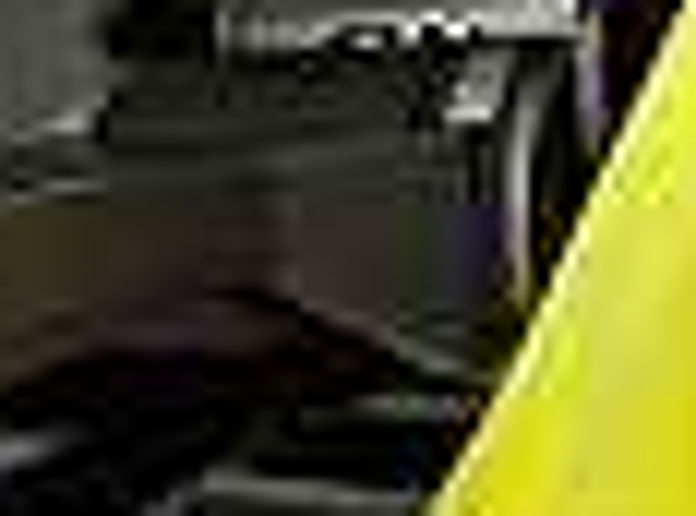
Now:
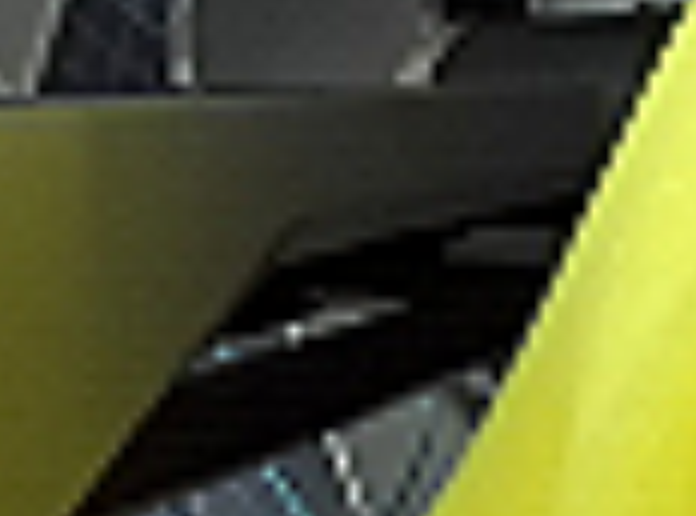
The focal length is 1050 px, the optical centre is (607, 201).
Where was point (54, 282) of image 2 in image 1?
out of view
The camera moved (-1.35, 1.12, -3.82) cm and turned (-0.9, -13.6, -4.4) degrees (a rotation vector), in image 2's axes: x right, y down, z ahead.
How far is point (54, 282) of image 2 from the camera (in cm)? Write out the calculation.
Match in image 1: out of view, so can't triangulate
Estimated depth ≈ 15.2 cm
